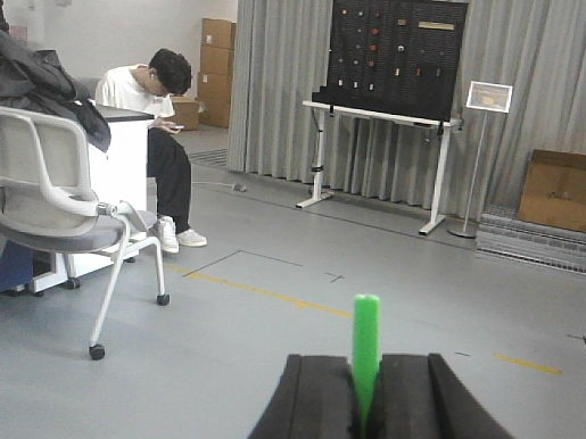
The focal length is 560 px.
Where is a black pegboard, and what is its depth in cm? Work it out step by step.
Location: (393, 46)
Endpoints: (330, 43), (457, 63)
Span in pixels = sqrt((457 - 330)**2 + (63 - 43)**2) = 129 px
Real span ~ 96.1 cm
Distance from the camera = focal length * real span / span in pixels = 560 * 96.1 / 129 = 417.2 cm
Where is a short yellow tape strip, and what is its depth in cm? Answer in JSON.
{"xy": [506, 358], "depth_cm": 243.7}
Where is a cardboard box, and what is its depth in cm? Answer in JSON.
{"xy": [560, 193], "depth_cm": 397.7}
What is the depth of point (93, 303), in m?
2.490
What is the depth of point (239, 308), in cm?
259.0
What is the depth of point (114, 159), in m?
2.643
